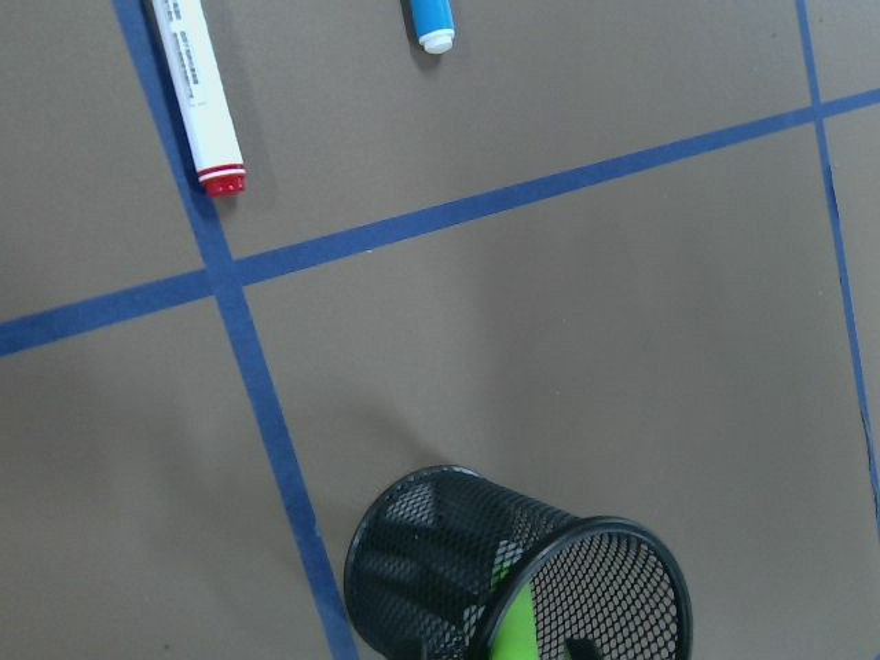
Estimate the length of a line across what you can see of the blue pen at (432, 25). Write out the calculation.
Actual span ≈ 1.6 cm
Endpoints: (415, 29), (453, 22)
Span in the image = sqrt((453 - 415)^2 + (29 - 22)^2) = 39 px
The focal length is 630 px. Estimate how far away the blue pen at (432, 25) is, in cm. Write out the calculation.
Depth = focal length * actual span / span in the image = 630 * 1.6 / 39 = 25.8 cm
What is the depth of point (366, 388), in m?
0.255
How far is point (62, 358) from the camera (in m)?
0.202
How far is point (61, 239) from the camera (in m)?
0.201
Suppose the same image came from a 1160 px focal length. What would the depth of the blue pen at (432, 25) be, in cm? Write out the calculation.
Depth = focal length * actual span / span in the image = 1160 * 1.6 / 39 = 47.6 cm
